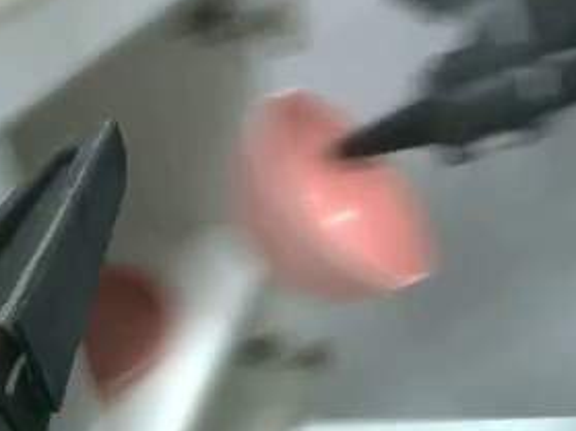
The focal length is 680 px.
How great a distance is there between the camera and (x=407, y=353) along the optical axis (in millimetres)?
759

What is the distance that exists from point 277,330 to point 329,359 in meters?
0.072

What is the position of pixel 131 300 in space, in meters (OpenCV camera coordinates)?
(-0.130, 0.071, 0.580)

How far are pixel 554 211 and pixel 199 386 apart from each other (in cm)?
38.0

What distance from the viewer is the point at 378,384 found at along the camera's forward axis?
2.579 feet

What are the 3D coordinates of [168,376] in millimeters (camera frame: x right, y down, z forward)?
(-90, 123, 528)

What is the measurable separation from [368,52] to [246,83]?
4.29 inches

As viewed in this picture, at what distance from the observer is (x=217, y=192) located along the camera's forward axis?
655 millimetres

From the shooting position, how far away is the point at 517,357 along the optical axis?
0.761 m

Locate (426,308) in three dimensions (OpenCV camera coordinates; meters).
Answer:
(0.150, 0.100, 0.723)

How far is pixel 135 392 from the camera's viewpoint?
1.686 ft

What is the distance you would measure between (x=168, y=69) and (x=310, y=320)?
311 mm

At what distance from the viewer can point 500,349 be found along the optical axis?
2.470 feet

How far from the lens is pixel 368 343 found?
0.751 meters

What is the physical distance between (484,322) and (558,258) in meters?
0.108

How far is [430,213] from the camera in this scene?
0.654 metres

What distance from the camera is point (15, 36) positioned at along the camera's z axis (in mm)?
240
